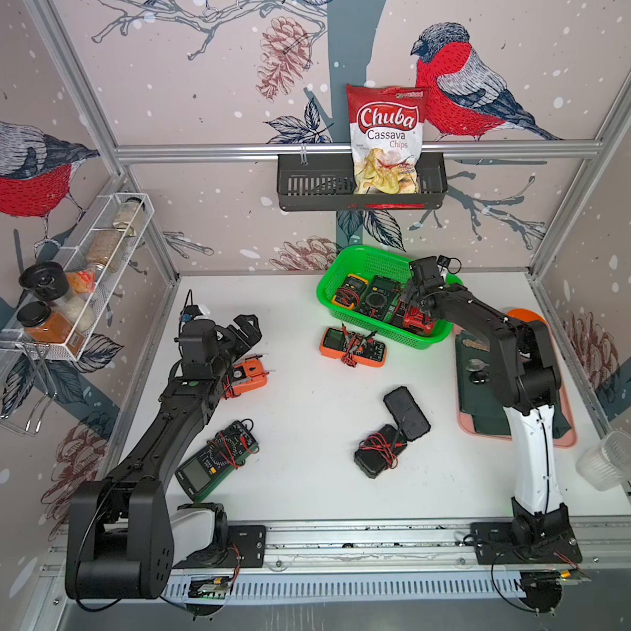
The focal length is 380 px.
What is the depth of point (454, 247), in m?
1.23
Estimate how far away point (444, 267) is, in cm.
95.5
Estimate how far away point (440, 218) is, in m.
1.16
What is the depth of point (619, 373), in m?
0.93
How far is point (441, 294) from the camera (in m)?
0.79
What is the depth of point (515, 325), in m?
0.64
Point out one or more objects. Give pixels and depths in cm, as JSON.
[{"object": "black flat case", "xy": [408, 414], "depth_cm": 88.7}, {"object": "black case with leads", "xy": [379, 451], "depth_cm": 82.0}, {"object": "clear plastic container", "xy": [621, 458], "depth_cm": 90.4}, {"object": "Chuba cassava chips bag", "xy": [387, 156], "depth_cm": 85.1}]
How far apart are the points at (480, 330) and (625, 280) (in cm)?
47.9
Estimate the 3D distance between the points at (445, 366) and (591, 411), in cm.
37.1
